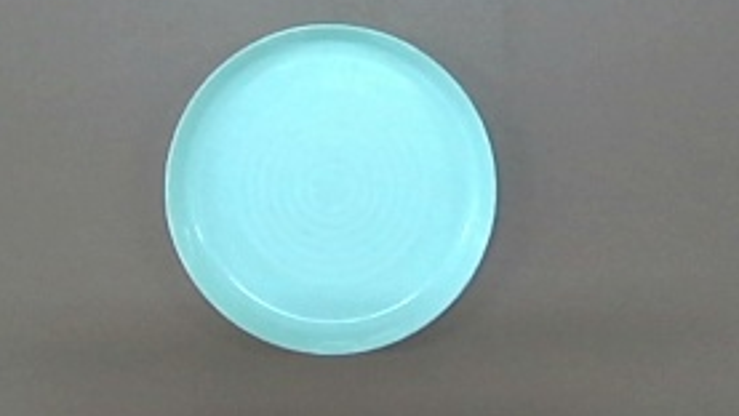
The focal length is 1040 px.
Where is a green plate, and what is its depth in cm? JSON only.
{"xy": [334, 188], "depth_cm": 57.9}
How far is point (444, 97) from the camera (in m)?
0.57
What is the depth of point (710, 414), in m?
0.58
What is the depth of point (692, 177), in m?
0.58
